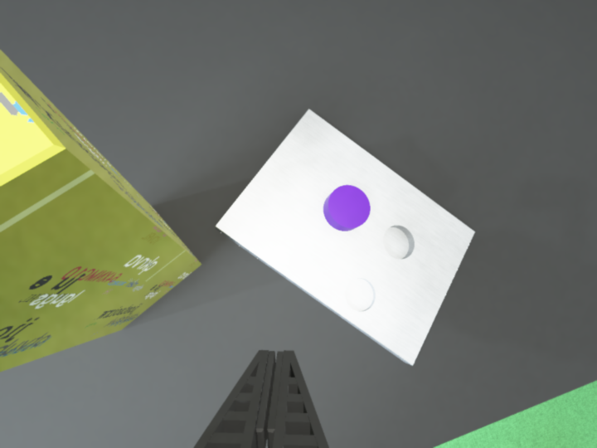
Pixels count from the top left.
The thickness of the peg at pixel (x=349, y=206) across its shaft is 4 centimeters.
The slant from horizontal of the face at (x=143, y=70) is 0°.
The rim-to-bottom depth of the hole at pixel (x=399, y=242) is 1 centimeter.
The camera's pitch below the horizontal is 73°.
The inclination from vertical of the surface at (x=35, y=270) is 0°.
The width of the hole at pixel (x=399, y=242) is 3 centimeters.
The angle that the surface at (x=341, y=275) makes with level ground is 0°.
